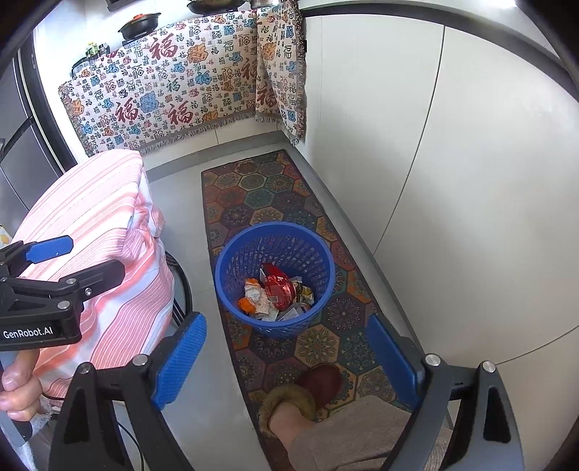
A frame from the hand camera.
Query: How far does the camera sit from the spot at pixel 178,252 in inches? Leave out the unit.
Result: 31.2
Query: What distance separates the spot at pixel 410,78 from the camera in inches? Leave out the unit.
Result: 10.2
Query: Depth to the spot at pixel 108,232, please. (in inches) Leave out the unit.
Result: 10.3
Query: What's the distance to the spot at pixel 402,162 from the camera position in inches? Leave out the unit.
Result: 15.1
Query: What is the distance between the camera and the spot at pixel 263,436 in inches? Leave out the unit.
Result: 16.9
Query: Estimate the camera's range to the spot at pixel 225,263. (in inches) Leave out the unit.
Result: 18.9
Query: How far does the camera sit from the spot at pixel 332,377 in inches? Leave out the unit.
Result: 19.2
